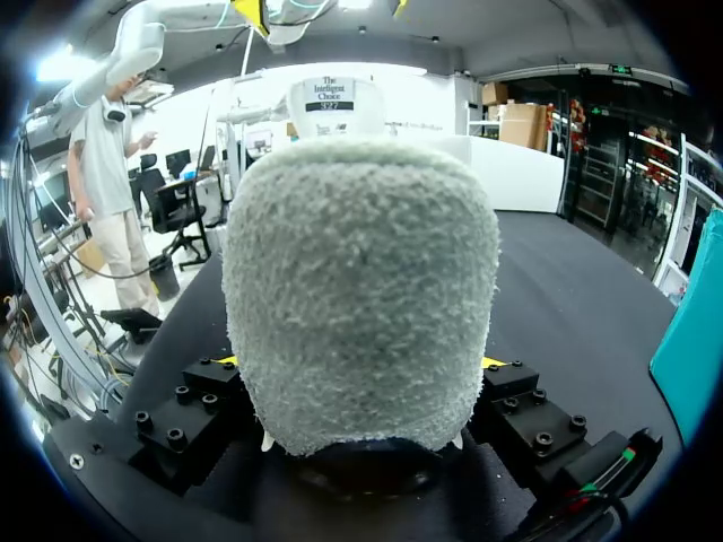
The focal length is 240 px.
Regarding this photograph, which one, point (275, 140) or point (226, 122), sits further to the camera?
point (275, 140)

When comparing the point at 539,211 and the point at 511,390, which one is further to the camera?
the point at 539,211

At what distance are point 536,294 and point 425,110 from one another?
4847mm

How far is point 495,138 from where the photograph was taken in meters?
3.495

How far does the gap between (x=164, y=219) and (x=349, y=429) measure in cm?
233.3

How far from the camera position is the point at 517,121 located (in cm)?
236.8

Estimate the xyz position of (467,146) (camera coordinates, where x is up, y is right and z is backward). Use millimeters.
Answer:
(220, 190, -369)

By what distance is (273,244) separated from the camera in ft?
0.146

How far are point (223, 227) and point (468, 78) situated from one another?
523.3 cm

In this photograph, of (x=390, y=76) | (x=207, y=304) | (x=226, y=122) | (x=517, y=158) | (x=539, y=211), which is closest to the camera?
(x=207, y=304)

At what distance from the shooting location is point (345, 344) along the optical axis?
0.148 feet

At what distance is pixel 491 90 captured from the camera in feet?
10.402

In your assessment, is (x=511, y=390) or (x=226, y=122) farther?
(x=226, y=122)

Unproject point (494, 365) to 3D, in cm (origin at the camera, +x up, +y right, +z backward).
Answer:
(-3.8, 5.0, -7.7)

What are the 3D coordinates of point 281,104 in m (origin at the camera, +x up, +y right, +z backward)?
(1.082, -0.544, -1.263)

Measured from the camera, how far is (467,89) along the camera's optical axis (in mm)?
3609

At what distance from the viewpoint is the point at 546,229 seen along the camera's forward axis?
1.136 ft

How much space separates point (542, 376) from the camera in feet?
0.357

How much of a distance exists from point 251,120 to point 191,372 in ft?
6.496

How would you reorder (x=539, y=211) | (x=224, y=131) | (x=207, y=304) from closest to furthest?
(x=207, y=304), (x=539, y=211), (x=224, y=131)

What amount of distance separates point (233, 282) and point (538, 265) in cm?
29.9

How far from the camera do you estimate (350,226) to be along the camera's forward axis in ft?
0.138

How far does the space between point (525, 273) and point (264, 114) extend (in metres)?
1.916
